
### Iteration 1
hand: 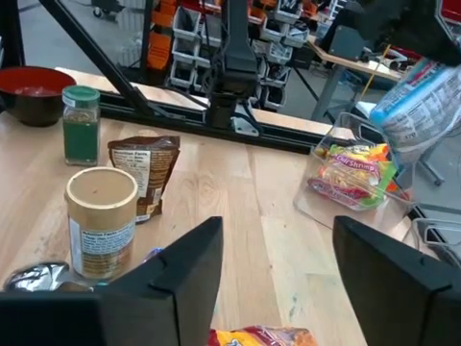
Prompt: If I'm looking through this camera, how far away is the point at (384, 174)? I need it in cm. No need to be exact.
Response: The depth is 47 cm.

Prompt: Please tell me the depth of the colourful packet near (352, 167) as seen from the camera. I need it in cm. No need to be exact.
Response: 46 cm from the camera.

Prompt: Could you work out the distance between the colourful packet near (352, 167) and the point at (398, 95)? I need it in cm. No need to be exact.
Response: Looks like 15 cm.


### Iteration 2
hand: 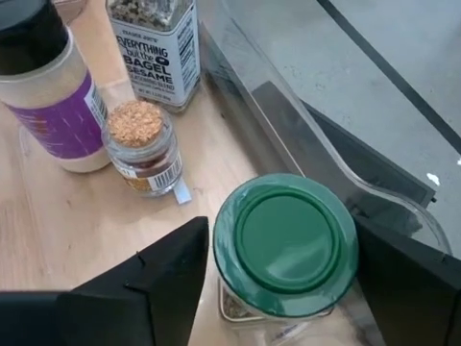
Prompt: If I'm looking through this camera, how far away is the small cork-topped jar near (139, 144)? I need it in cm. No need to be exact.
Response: Estimated at 17 cm.

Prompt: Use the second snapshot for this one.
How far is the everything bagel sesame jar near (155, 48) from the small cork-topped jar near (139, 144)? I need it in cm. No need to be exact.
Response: I'd say 6 cm.

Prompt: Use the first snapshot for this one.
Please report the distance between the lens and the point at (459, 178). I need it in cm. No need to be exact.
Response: 286 cm.


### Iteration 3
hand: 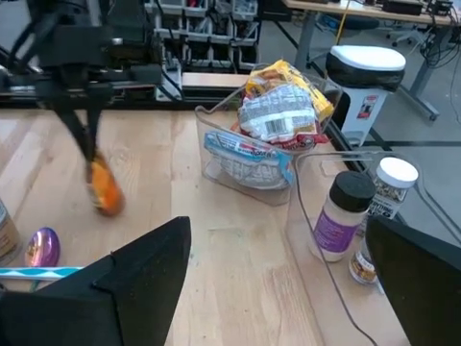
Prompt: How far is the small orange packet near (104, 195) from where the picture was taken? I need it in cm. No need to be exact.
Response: The small orange packet near (104, 195) sits about 38 cm away.


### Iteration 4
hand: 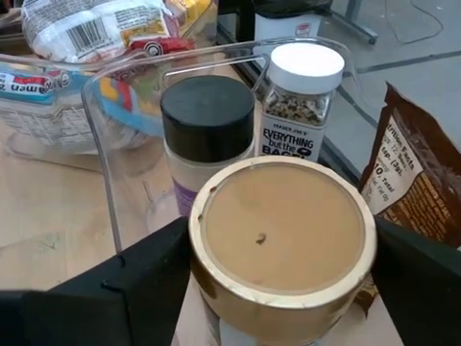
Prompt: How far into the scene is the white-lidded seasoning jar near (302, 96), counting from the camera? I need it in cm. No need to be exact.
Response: I'd estimate 18 cm.

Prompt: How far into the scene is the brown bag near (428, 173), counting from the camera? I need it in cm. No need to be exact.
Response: It's roughly 12 cm from the lens.

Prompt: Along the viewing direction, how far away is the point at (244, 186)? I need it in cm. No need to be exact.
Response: Roughly 11 cm.

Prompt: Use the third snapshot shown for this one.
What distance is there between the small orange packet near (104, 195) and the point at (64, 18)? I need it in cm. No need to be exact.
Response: Just about 19 cm.

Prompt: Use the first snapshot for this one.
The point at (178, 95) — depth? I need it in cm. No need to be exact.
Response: I'd estimate 74 cm.


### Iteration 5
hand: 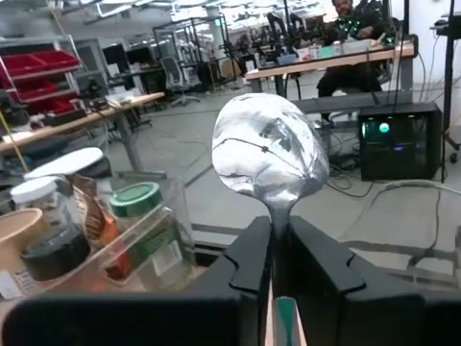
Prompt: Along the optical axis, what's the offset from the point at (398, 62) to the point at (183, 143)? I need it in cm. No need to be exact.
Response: Depth difference is 201 cm.

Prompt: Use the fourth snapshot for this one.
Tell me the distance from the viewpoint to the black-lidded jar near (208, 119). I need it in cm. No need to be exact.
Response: It's roughly 14 cm from the lens.


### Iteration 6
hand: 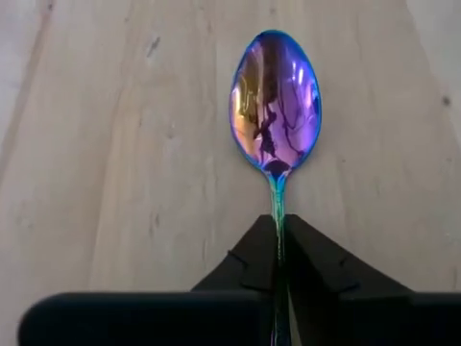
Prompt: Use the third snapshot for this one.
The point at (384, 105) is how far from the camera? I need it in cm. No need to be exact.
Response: It's 271 cm away.

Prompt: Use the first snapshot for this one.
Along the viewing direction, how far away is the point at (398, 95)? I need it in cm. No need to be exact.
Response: Maybe 33 cm.

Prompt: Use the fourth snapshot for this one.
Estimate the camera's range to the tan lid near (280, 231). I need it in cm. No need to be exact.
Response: 10 cm from the camera.

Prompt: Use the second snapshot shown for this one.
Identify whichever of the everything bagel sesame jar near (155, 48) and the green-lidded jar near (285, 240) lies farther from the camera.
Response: The everything bagel sesame jar, by depth.

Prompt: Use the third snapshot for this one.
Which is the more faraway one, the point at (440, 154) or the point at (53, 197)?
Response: My answer is the point at (440, 154).

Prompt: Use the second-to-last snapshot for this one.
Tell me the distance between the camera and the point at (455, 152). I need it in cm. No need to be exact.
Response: 219 cm, roughly.

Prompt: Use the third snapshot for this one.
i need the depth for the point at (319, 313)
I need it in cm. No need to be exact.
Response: Estimated at 33 cm.

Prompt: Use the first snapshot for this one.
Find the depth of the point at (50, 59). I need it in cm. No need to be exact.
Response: Depth: 263 cm.

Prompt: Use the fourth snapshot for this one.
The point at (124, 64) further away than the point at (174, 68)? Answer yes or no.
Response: No.

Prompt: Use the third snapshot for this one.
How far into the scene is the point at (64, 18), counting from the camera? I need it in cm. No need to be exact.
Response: About 31 cm from the camera.

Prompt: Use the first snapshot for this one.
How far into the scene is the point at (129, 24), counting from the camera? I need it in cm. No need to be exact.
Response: Looks like 288 cm.

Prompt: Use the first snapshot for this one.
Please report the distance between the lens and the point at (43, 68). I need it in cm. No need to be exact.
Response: It's about 54 cm away.

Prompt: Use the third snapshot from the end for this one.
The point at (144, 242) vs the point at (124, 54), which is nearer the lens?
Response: That would be the point at (144, 242).

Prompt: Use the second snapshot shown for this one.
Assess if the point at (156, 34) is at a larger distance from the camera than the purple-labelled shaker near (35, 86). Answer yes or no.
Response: Yes.

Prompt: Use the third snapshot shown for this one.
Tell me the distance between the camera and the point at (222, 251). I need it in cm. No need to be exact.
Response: Approximately 39 cm.

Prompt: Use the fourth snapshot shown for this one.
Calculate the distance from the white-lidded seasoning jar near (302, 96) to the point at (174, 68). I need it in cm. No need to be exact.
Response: About 12 cm, straight-line.

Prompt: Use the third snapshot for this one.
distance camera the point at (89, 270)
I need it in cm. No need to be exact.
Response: About 7 cm from the camera.

